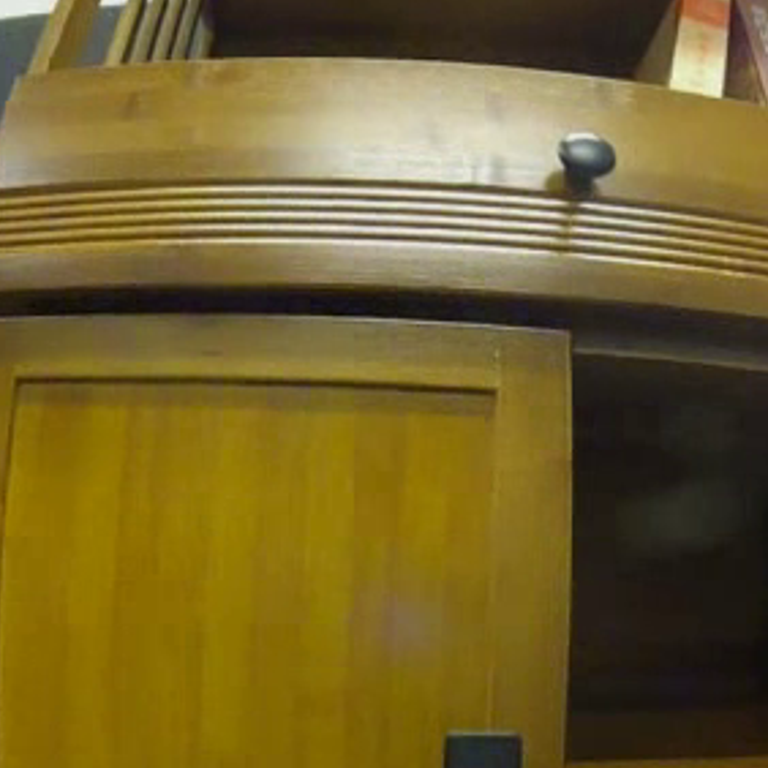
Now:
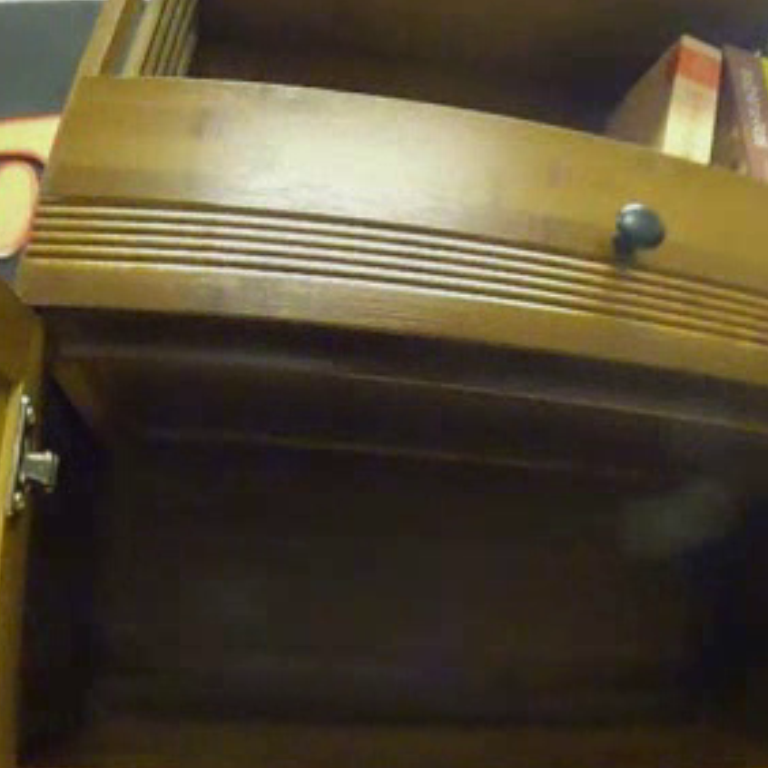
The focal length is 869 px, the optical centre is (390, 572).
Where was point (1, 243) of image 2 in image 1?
hidden
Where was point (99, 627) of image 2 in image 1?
hidden
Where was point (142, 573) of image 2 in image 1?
hidden
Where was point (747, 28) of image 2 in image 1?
out of view
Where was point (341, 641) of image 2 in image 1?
hidden
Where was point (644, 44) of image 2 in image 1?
out of view
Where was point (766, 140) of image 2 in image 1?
out of view
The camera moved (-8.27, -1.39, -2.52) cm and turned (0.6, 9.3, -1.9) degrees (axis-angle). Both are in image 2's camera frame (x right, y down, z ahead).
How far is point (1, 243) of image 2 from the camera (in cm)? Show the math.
In image 1: hidden, so can't triangulate
Depth by eye ≈ 81.8 cm
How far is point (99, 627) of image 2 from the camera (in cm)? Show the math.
In image 1: hidden, so can't triangulate
Depth by eye ≈ 64.3 cm
